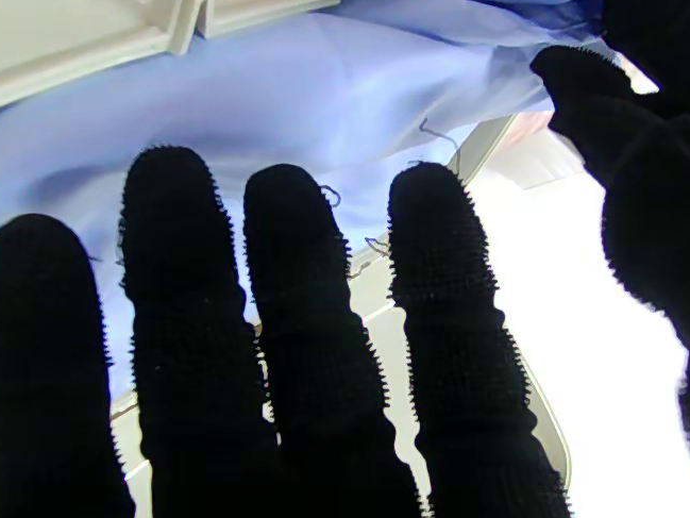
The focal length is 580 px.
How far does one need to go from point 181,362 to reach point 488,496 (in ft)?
0.174

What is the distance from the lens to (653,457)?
1.682 feet

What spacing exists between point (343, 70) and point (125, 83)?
5.1 centimetres

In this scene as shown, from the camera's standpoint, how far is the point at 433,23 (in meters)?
0.159

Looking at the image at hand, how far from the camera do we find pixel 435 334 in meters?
0.108

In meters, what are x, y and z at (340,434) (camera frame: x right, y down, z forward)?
(-0.001, 0.029, 0.096)

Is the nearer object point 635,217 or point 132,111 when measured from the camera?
point 635,217

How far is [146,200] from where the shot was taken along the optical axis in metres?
0.098

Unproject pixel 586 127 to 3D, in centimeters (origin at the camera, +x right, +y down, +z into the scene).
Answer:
(5.8, -3.1, 14.0)

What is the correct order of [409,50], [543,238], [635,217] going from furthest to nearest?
1. [543,238]
2. [409,50]
3. [635,217]

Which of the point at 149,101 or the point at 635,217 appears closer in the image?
the point at 635,217

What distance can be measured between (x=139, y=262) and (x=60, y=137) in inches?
1.73

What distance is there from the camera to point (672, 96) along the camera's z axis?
169 millimetres

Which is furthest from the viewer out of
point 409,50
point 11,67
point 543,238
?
point 543,238

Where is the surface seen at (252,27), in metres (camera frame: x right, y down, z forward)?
(-0.021, -0.054, 0.137)

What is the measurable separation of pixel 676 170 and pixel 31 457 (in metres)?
0.101

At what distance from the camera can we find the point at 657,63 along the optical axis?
0.551 ft

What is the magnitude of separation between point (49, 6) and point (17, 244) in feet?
0.182

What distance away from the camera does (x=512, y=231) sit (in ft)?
2.011

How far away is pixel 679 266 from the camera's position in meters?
0.069

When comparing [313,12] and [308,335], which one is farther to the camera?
[313,12]

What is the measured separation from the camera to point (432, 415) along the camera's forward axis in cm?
10.1

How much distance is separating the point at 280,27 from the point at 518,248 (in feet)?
1.649
